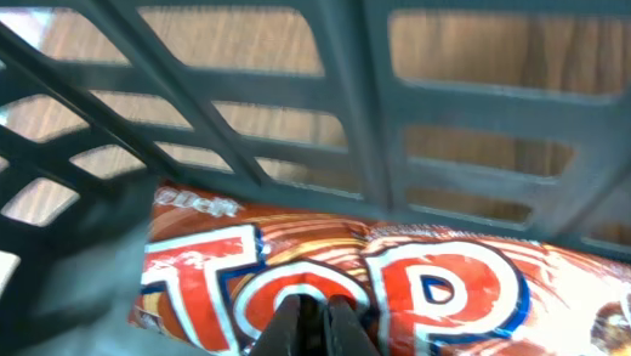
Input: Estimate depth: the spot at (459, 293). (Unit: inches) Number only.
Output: 3.2
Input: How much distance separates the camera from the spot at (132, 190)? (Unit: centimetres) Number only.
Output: 12.9
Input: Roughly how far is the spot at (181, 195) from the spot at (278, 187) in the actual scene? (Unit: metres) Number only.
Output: 0.028
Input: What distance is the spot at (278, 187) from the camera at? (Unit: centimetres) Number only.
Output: 10.0
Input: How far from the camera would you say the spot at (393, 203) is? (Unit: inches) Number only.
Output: 3.4
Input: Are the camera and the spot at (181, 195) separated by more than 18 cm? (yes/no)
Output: No.
